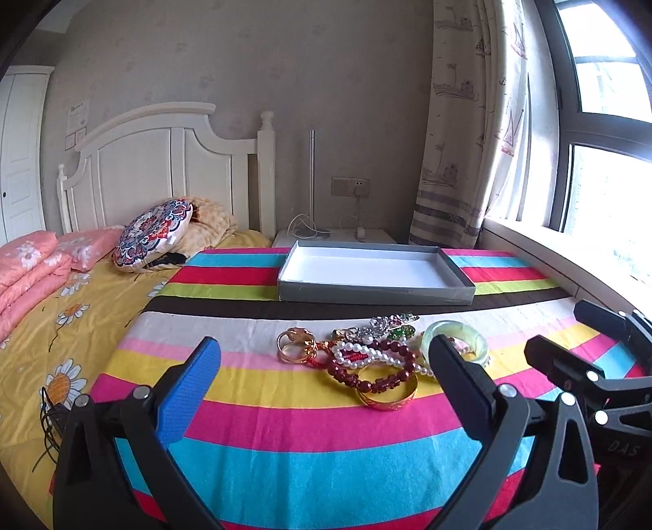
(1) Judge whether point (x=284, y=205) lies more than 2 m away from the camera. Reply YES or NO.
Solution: NO
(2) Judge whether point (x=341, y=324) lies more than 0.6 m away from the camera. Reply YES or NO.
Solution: NO
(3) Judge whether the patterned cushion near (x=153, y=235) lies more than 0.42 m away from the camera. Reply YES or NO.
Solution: YES
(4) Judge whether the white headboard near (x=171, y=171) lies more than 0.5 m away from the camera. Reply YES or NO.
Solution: YES
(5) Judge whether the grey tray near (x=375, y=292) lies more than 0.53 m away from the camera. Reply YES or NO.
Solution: NO
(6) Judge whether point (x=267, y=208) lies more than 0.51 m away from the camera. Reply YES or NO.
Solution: YES
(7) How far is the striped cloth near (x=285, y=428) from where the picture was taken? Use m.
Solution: 0.172 m, roughly.
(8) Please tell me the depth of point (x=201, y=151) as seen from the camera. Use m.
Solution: That's 0.968 m.
